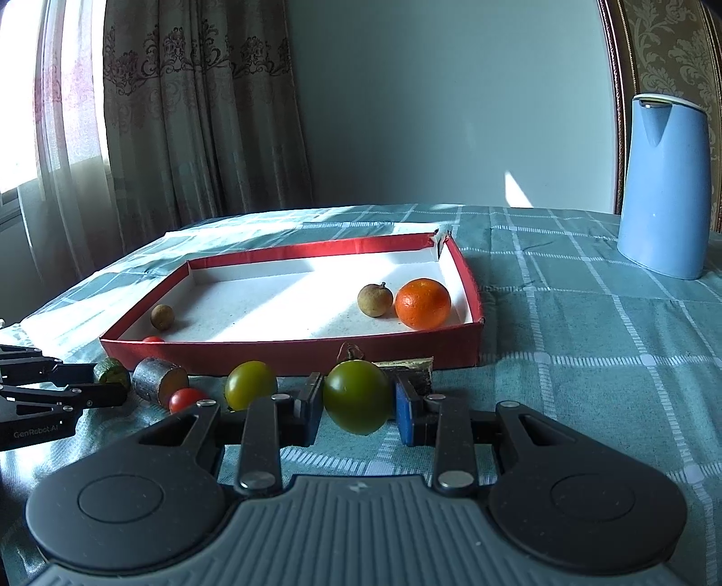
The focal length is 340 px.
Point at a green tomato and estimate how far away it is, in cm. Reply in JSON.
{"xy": [358, 397], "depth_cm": 12.7}
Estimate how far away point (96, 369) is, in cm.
20.9
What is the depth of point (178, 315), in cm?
33.5
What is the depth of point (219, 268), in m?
0.400
